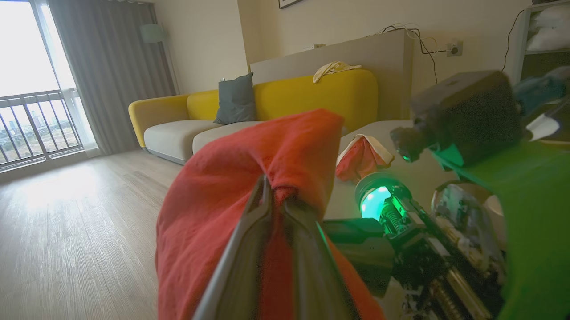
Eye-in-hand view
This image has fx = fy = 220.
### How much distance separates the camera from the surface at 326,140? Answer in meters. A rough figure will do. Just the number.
0.1

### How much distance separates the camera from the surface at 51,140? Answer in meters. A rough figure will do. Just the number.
2.6

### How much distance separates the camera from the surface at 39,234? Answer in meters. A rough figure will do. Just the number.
1.2

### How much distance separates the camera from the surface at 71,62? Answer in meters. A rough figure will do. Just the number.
2.6

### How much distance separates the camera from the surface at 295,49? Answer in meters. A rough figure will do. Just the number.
2.1

